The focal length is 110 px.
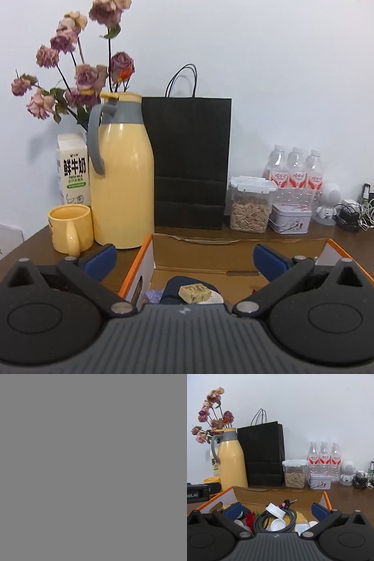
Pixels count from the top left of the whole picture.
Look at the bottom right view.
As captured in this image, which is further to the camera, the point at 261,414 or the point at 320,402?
the point at 261,414

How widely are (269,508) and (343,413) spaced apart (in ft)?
2.073

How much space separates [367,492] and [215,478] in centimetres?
80.4

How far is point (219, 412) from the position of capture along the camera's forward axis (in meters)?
0.660

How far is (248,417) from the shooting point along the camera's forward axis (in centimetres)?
62.4

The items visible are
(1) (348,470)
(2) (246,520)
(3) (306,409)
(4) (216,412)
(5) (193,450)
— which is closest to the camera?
(2) (246,520)

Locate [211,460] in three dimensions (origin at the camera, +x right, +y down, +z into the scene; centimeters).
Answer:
(-40.0, -5.1, 53.2)

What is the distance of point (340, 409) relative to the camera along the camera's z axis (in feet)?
1.606

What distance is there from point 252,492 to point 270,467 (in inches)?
8.18

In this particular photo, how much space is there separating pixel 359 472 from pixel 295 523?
52.7 centimetres

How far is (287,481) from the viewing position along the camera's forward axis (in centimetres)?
52.2

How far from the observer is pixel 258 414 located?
0.604m

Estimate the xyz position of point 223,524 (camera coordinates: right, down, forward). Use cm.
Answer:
(-3.9, 3.9, 5.9)

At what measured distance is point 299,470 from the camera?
0.489 metres

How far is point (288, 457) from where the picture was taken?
628mm

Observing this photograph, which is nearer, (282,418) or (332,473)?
(332,473)

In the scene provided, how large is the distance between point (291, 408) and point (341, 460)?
1.363ft

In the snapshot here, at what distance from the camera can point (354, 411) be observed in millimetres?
467

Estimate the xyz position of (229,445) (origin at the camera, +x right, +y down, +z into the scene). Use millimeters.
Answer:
(-226, -101, 439)

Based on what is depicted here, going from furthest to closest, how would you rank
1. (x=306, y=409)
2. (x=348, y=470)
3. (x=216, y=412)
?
(x=216, y=412)
(x=306, y=409)
(x=348, y=470)

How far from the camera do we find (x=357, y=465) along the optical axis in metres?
0.533

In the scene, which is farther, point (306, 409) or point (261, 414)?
point (261, 414)

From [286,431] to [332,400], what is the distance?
35.2 centimetres
